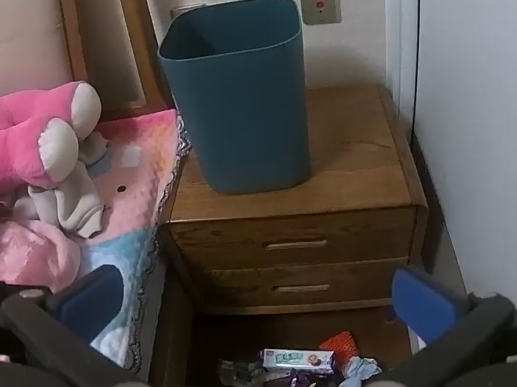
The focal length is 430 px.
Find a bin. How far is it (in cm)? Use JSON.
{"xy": [232, 62], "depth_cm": 59.0}
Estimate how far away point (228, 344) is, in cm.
104.1
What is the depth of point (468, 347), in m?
0.066
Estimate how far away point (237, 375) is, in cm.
95.7
